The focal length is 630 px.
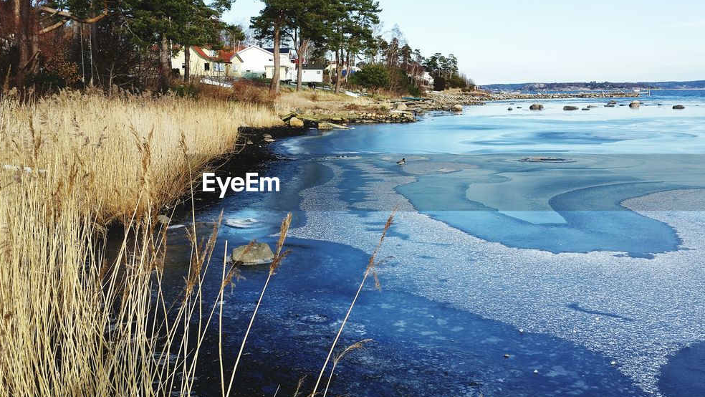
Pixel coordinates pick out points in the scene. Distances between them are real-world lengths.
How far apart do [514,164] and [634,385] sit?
10.6 metres

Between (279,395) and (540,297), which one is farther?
(540,297)

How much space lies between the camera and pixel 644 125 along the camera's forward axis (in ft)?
95.5

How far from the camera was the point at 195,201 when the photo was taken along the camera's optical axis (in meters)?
8.98

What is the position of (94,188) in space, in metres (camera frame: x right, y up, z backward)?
(-2.69, 0.10, -6.43)

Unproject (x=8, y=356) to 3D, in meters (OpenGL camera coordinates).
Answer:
(-1.22, -0.56, -2.19)

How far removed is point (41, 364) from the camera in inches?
97.8

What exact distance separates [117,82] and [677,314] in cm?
1845

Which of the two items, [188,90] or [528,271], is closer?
[528,271]

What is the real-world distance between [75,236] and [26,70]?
13544 millimetres

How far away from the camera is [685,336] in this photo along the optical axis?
4325mm

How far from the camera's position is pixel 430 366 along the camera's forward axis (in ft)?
12.4

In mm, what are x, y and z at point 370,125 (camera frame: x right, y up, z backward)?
(828, 3355, -28857)

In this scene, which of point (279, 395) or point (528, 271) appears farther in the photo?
point (528, 271)

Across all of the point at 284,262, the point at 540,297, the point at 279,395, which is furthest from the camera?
the point at 284,262

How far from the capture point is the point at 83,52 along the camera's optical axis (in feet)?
64.8

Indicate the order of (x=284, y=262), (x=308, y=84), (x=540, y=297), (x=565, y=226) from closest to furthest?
(x=540, y=297)
(x=284, y=262)
(x=565, y=226)
(x=308, y=84)

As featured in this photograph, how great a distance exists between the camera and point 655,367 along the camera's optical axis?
3.85 m

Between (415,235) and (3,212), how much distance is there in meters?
4.68

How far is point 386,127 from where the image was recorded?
27722 millimetres

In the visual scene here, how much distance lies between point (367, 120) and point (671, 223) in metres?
24.7

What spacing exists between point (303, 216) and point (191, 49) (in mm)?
60749

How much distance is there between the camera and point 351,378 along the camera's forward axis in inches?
142
